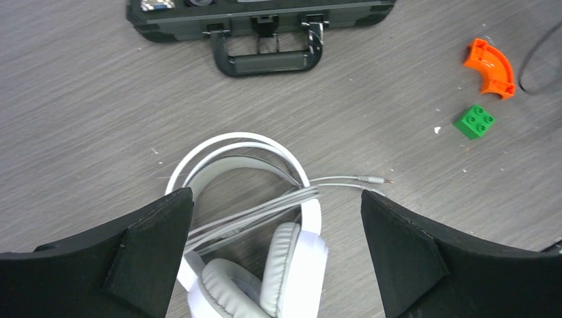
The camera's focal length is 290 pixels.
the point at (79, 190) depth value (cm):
35.9
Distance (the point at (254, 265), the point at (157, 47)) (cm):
31.5
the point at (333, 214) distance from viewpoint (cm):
35.8
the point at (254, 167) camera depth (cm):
33.9
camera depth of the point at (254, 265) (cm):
34.6
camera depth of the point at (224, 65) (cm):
36.1
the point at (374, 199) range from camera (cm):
12.8
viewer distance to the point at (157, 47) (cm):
38.8
